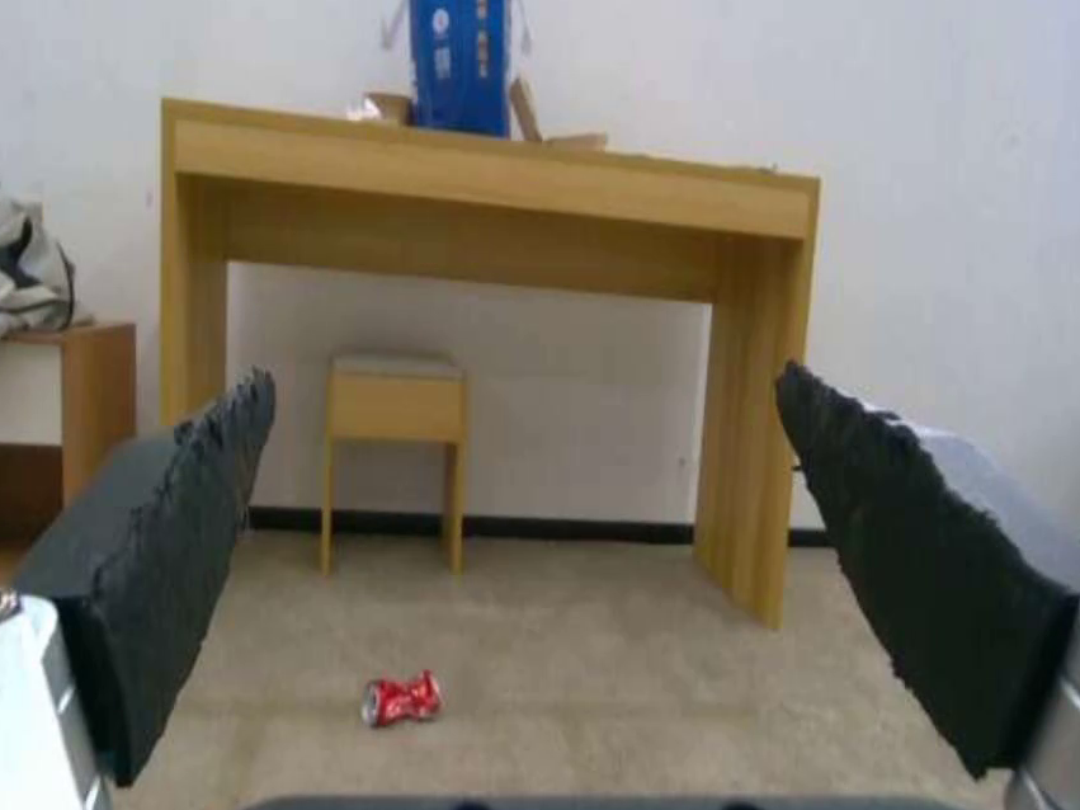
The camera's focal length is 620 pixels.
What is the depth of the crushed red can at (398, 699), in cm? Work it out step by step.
Physical size ≈ 12.7 cm
Endpoints: (362, 706), (439, 693)
Size in pixels = sqrt((439 - 362)^2 + (706 - 693)^2) = 78 px
Distance from the camera = focal length * physical size / size in pixels = 620 * 12.7 / 78 = 100.9 cm
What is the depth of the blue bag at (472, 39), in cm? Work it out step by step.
Physical size ≈ 21.5 cm
Endpoints: (409, 40), (509, 39)
Size in pixels = sqrt((509 - 409)^2 + (40 - 39)^2) = 100 px
Distance from the camera = focal length * physical size / size in pixels = 620 * 21.5 / 100 = 133.3 cm
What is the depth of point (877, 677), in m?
1.266
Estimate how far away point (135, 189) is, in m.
1.625
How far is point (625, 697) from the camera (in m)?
1.143
